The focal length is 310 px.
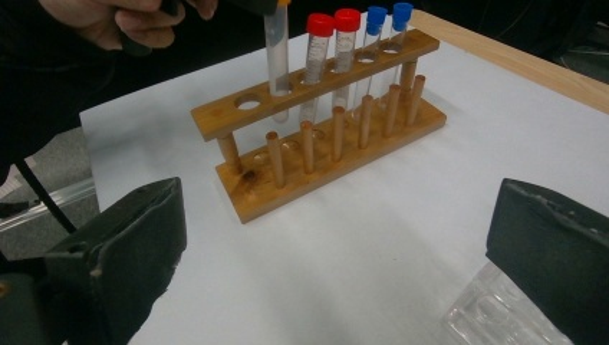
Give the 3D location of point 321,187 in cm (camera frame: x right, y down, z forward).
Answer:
(1.6, 1.5, 29.7)

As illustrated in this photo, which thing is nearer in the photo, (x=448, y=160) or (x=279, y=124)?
(x=448, y=160)

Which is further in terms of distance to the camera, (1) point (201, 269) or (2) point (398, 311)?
(1) point (201, 269)

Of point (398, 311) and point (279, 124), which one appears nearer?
point (398, 311)

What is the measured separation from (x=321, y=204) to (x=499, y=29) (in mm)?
1470

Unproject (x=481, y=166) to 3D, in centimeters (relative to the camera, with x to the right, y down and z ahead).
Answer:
(17.3, -0.6, 30.1)

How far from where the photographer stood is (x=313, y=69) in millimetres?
261

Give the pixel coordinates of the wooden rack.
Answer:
[316, 121]

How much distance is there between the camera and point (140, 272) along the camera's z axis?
6.7 centimetres

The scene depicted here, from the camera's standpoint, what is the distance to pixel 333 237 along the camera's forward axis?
0.260 meters

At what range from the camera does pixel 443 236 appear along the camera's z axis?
254 mm

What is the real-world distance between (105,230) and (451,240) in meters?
0.251

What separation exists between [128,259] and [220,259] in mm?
201

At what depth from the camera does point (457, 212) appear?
269 millimetres

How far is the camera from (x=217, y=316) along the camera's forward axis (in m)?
0.223

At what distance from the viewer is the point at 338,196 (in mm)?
290

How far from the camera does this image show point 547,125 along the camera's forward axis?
331 mm

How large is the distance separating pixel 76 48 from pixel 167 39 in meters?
0.074
